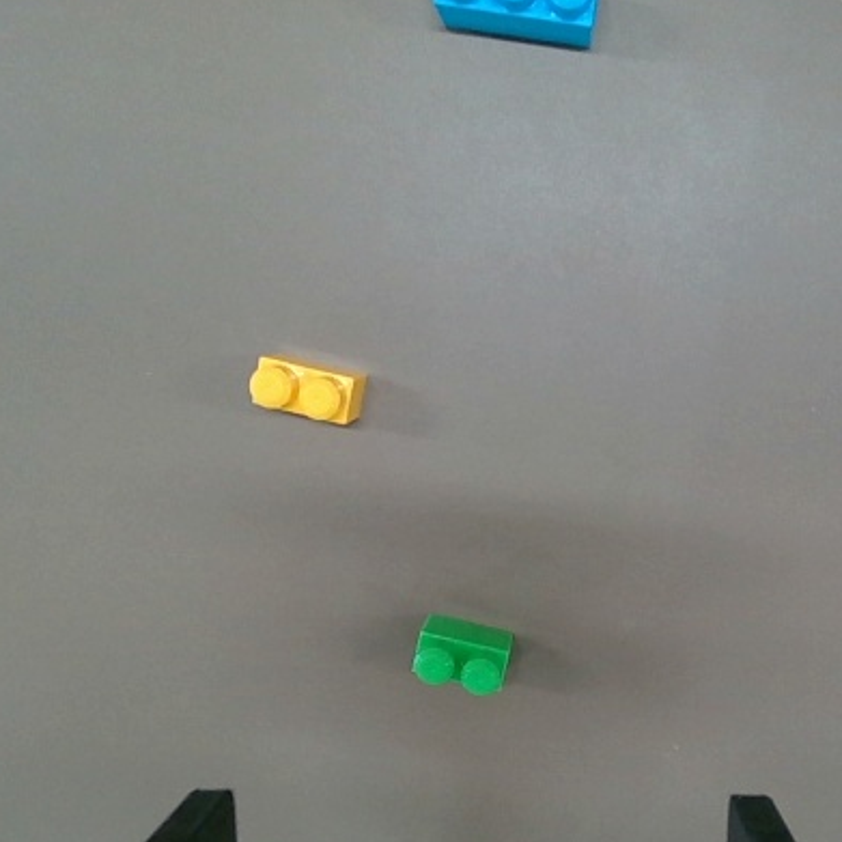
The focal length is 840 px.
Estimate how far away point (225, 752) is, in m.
0.63
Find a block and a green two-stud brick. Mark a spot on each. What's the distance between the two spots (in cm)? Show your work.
Block: pixel (524, 5), depth ≈ 47.8 cm
Green two-stud brick: pixel (461, 651), depth ≈ 56.5 cm
Difference in the image plane ≈ 39.1 cm
Depth difference = 56.5 - 47.8 = 8.7 cm
Total distance = sqrt(difference in the image plane^2 + depth difference^2) = sqrt(39.1^2 + 8.7^2) = 40.1 cm
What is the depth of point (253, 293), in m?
0.56
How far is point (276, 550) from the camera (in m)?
0.59
